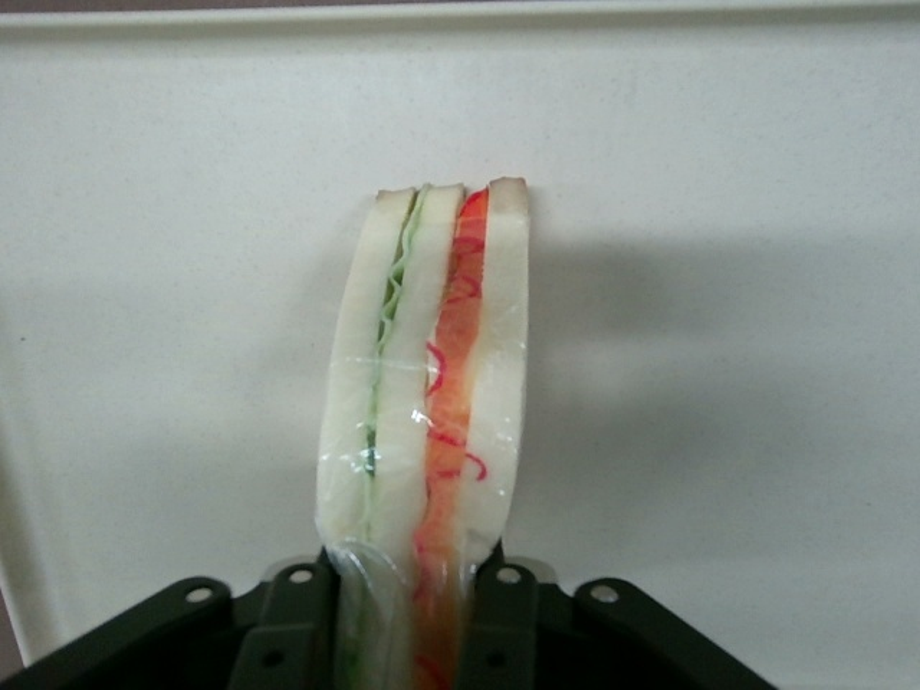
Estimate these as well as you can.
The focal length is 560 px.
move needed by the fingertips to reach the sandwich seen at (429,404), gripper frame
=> right 0.4 cm, up 4.6 cm, back 2.9 cm
